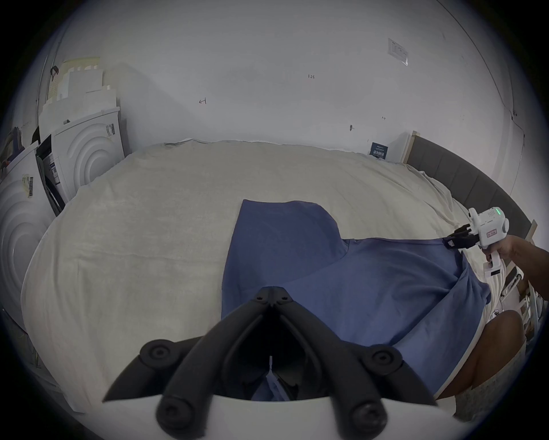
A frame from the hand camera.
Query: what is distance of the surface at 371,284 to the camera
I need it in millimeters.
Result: 213 mm or so.
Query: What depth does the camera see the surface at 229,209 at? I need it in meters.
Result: The surface at 229,209 sits about 0.325 m away.
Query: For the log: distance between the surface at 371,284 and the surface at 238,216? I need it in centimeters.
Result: About 26.4 cm, straight-line.
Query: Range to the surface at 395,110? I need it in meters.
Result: I'd say 0.819 m.
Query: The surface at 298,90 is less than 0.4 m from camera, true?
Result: Nope
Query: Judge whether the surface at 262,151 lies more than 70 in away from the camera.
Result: Nope
